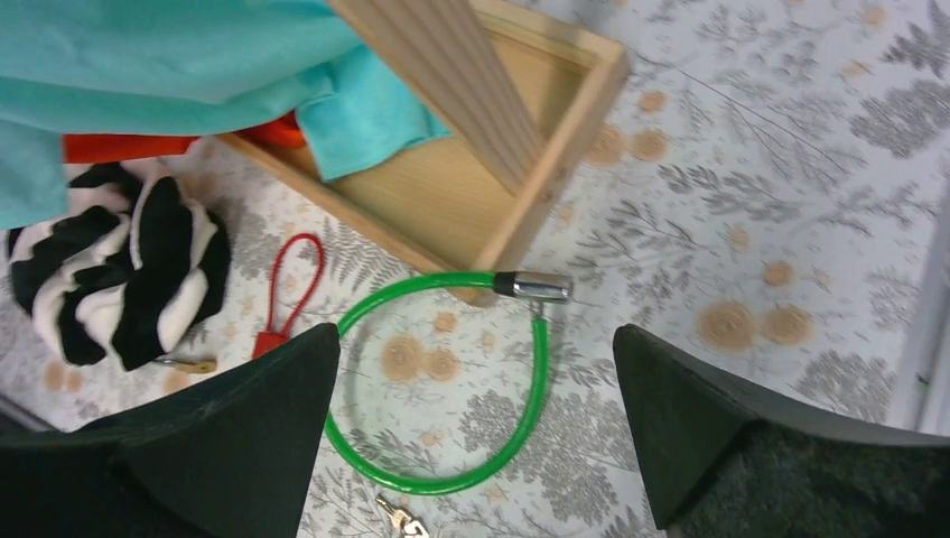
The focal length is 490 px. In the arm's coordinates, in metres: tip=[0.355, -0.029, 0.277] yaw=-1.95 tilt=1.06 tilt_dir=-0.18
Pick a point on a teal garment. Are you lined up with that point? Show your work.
Teal garment: pixel (120, 66)
Going straight down, the gripper lands at: (587, 341)
Gap right in the picture: about -0.266 m
Gap up in the picture: about 0.177 m
Picture right, in the arm's axes = (cos(yaw), sin(yaw)) = (cos(-1.95), sin(-1.95)) = (-0.370, -0.929)
Picture up, in the arm's axes = (-sin(yaw), cos(yaw)) = (0.929, -0.370)
Move = gap right * picture right + gap up * picture up = -0.266 * (-0.370, -0.929) + 0.177 * (0.929, -0.370) = (0.263, 0.182) m
Target = tip + move = (0.355, -0.029) + (0.263, 0.182) = (0.618, 0.153) m
Length of the move = sqrt(0.263^2 + 0.182^2) = 0.320 m
Lined up (within 0.02 m)? 0.320 >= 0.02, so no
